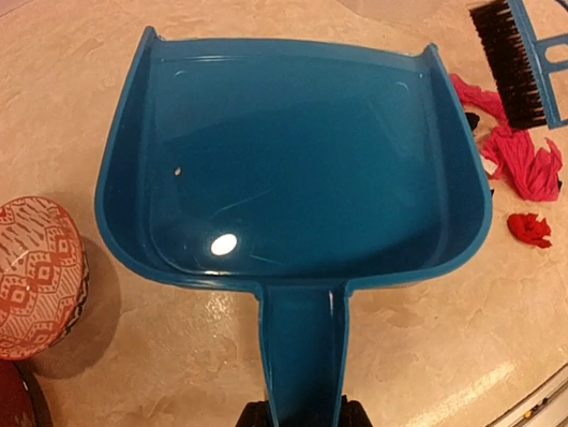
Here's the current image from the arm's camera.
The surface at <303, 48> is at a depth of 0.141 m.
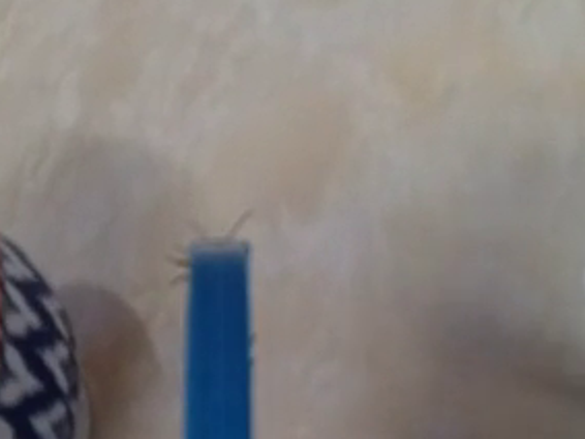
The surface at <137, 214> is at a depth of 0.312 m.
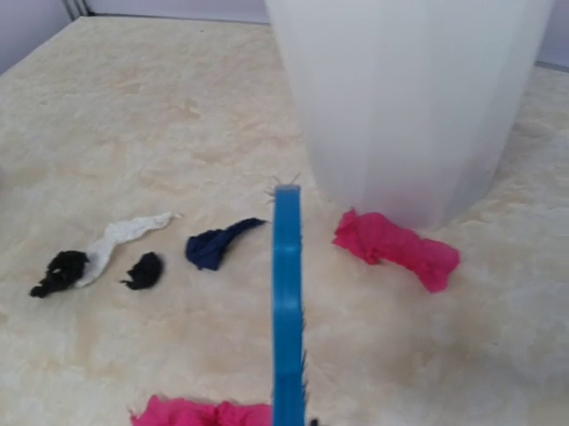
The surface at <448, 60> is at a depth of 0.224 m.
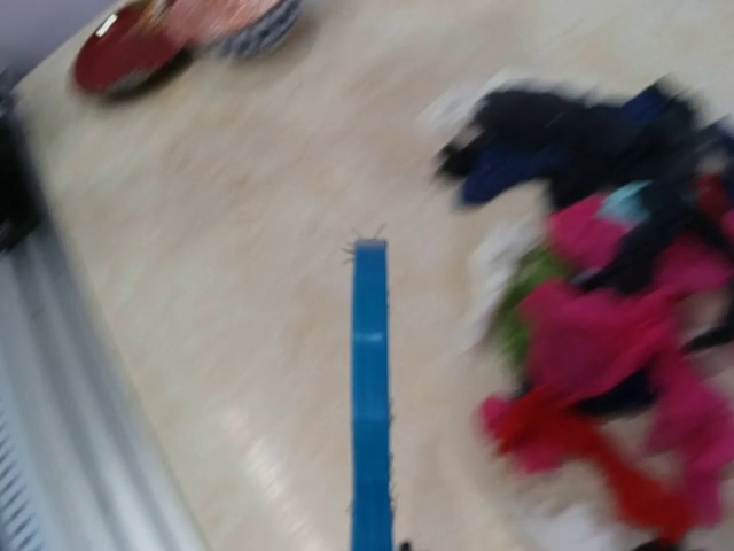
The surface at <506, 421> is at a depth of 0.248 m.
